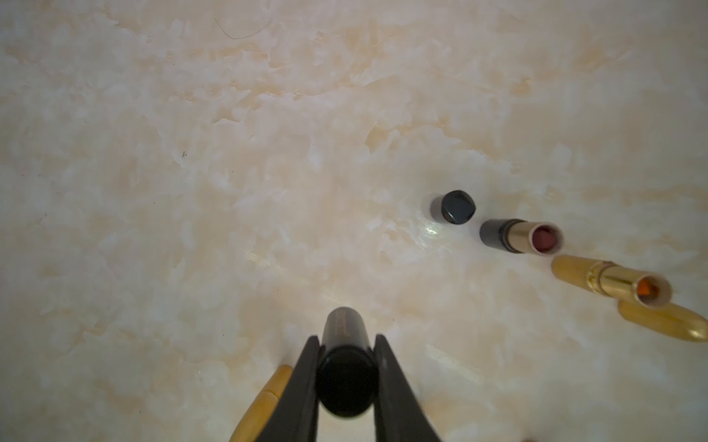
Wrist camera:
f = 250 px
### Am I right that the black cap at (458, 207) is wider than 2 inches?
no

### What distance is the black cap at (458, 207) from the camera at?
15.6 centimetres

